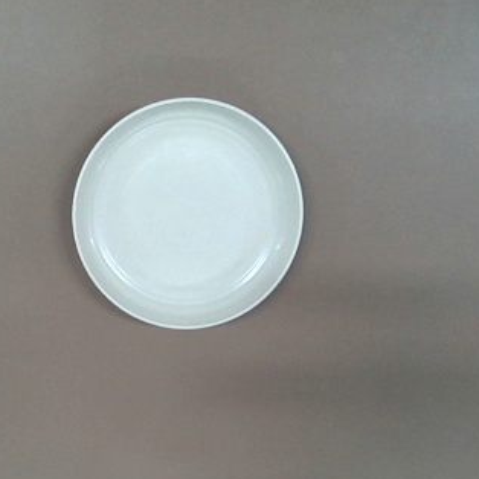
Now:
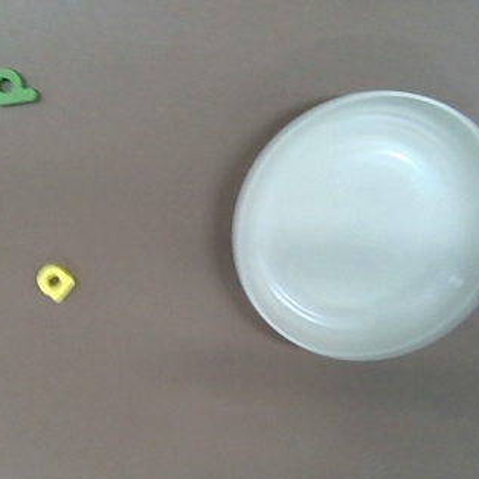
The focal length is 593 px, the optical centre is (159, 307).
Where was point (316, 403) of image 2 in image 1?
[171, 374]
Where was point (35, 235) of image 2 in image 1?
out of view
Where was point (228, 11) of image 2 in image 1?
[49, 41]
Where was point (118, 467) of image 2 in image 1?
[4, 447]
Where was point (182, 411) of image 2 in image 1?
[54, 390]
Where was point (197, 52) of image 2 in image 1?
[28, 76]
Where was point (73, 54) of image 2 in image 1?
out of view
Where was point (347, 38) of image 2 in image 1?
[151, 57]
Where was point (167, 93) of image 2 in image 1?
[6, 112]
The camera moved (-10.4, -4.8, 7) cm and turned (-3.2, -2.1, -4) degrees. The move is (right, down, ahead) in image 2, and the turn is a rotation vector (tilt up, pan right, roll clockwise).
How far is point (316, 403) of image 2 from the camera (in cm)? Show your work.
Same point in image 1: (171, 374)
Lens distortion: small
Corrected for the turn = (171, 374) rotated by (3.2, 2.1, 4) degrees = (189, 342)
Disparity in x = 189 − 316 = -127 px
Pixels from centre = 189 − 159 = 30 px
Depth = (focal length × move right − pixels from centre × move ahead) / disparity = (593 × (-10.4) − 30 × 7) / (-127) = (-6167.2 − 210) / (-127) = -6377.2 / (-127) = 50.2 cm
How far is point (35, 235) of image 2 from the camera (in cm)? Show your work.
Same point in image 1: out of view, so can't triangulate
Depth ≈ 46.4 cm
